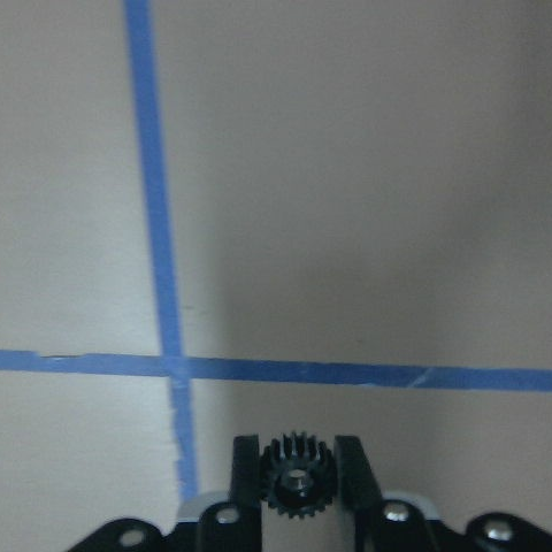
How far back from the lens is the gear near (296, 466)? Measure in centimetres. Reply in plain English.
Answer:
The camera is separated from the gear near (296, 466) by 14 cm.
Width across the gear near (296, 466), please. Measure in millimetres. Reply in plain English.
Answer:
A gripper closing on the gear near (296, 466) needs an opening of about 19 mm.
